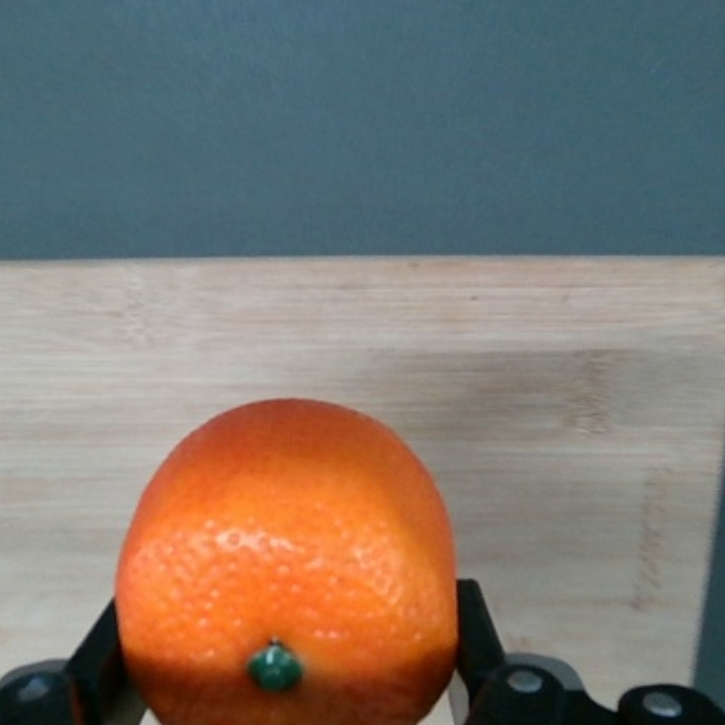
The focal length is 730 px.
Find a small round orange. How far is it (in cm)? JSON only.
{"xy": [288, 586], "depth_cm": 11.8}
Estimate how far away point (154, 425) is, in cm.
30.5
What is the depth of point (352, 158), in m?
0.28
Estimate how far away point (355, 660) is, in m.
0.12
